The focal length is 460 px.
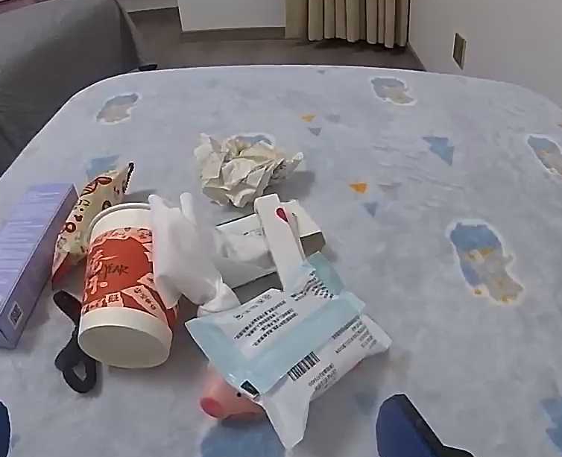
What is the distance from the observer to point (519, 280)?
312mm

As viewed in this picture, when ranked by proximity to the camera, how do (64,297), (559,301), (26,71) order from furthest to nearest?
(26,71) → (559,301) → (64,297)

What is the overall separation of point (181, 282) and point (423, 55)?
172.1 centimetres

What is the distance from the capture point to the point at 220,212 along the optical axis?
0.369m

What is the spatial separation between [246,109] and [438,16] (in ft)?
4.113

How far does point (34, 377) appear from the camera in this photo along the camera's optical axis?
0.809ft

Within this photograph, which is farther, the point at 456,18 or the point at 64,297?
the point at 456,18

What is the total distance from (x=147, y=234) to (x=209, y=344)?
0.085 meters

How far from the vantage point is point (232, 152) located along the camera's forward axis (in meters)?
0.382

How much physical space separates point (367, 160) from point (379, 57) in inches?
64.48

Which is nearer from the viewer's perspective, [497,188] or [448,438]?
[448,438]

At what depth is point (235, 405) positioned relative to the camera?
219mm

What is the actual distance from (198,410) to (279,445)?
0.050 m

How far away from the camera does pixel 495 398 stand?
0.790 feet

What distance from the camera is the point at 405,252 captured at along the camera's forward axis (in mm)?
334

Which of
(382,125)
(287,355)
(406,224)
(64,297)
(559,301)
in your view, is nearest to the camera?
(287,355)

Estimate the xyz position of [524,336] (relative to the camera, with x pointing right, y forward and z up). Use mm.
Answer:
(168, 274, -66)

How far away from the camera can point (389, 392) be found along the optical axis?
0.809 feet

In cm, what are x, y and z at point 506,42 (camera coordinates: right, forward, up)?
(54.6, 92.7, 44.5)

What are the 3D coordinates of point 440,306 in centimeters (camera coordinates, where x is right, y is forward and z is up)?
(10.9, 29.4, -4.9)

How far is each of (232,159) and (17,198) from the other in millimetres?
220

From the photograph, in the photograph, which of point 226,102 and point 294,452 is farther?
point 226,102

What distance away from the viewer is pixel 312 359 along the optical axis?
21.0 cm
